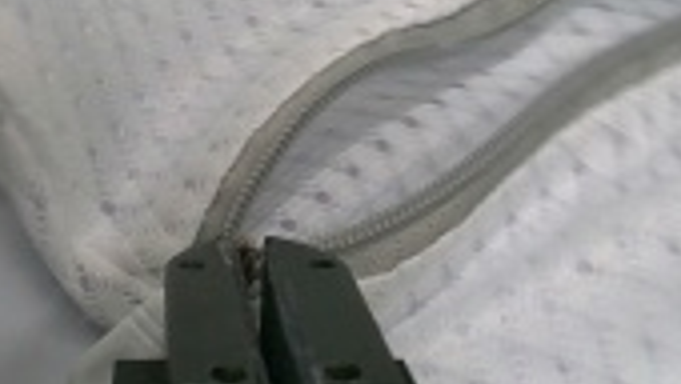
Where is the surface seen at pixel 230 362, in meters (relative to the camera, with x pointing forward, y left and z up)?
(0.078, 0.010, -0.015)

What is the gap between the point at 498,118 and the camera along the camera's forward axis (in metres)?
0.142

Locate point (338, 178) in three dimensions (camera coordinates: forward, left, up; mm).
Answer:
(126, 1, 2)

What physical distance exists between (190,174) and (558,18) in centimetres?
7.1

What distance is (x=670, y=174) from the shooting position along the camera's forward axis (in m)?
0.149

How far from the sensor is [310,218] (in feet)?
0.399

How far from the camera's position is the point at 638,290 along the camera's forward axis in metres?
0.137

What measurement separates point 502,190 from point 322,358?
0.065 m

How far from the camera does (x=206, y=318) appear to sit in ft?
0.279

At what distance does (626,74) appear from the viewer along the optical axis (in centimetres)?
15.4

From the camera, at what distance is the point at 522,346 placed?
0.128 metres

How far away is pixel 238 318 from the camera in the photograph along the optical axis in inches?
3.37

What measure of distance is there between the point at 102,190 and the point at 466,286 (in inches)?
2.11

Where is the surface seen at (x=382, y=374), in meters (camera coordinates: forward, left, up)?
(0.077, -0.003, -0.016)

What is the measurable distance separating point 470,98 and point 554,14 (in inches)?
0.99

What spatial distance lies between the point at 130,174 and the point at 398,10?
5.0cm

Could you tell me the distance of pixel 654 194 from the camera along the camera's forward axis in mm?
146
